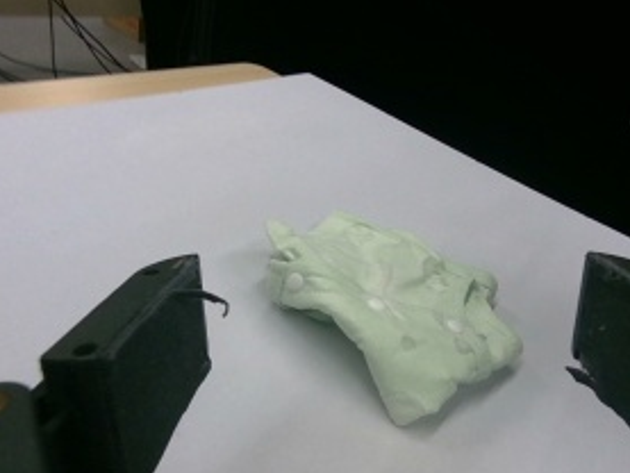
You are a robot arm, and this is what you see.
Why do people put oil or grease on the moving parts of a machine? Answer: It reduces friction and wear so that the parts move smoothly.
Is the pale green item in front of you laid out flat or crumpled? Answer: Crumpled
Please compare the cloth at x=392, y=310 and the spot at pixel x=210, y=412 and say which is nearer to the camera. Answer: the spot at pixel x=210, y=412
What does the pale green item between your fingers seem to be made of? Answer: It seems to be made of soft fabric.
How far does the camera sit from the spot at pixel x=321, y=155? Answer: 46.0 centimetres
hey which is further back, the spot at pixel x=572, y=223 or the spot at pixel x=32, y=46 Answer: the spot at pixel x=32, y=46
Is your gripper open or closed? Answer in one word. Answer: Open
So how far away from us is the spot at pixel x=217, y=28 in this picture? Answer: 141.3 centimetres
